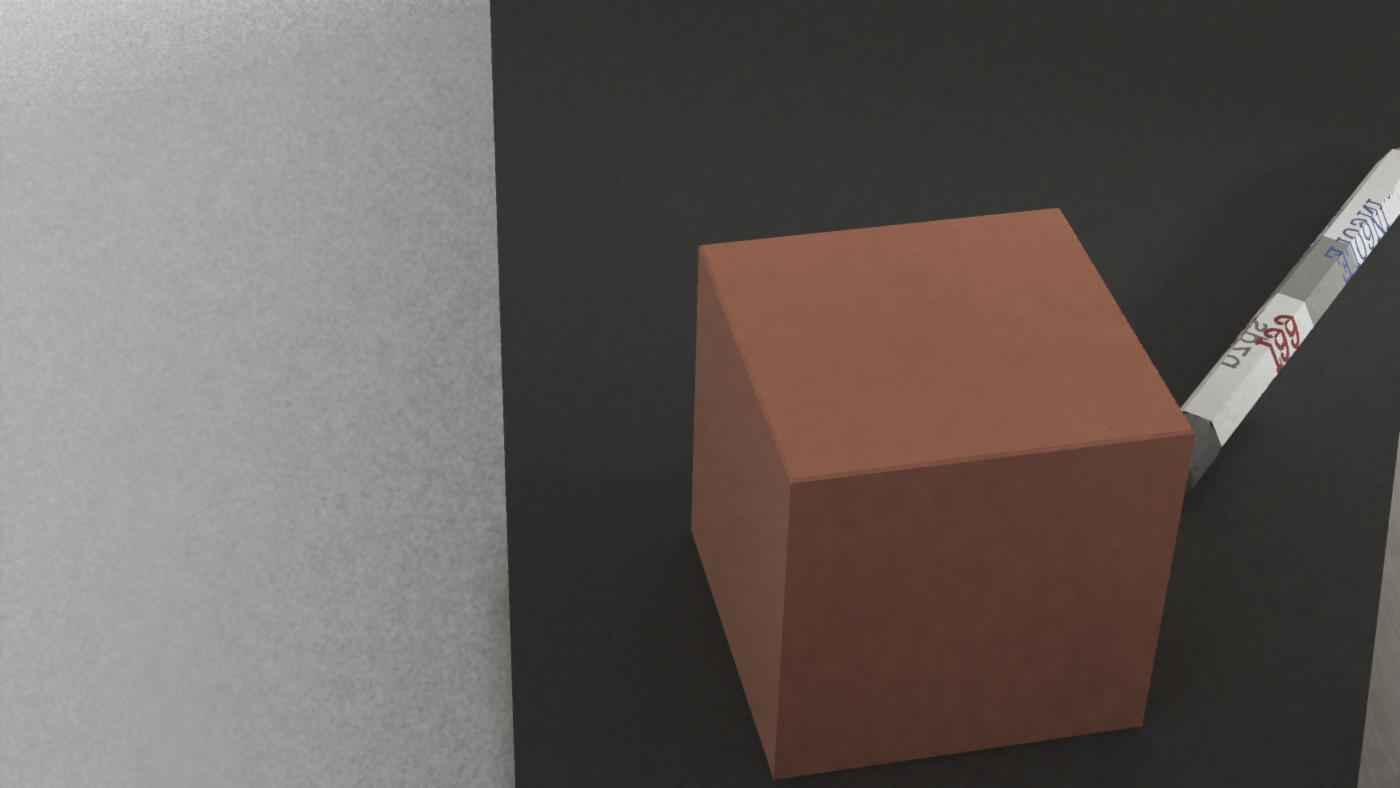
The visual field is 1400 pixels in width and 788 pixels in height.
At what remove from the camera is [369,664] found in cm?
24.4

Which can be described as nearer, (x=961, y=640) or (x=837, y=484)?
(x=837, y=484)

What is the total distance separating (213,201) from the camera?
0.197 metres

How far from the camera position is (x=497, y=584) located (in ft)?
0.854

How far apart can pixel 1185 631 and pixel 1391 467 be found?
0.182 ft

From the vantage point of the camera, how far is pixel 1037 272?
0.346 m

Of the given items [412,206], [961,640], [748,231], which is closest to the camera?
[412,206]

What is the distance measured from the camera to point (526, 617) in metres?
0.366

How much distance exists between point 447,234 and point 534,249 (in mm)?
214

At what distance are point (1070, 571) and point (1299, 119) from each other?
185 mm

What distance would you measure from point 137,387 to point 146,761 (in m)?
0.038

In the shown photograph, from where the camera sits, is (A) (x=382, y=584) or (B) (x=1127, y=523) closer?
(A) (x=382, y=584)

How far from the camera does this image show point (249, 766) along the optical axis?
23.1 centimetres

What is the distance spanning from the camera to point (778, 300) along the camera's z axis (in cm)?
33.9

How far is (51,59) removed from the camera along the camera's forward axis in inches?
6.92

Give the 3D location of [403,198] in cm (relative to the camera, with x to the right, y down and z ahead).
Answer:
(-2.6, -1.7, 22.0)

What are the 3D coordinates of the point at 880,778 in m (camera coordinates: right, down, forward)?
(0.025, 0.053, 0.342)
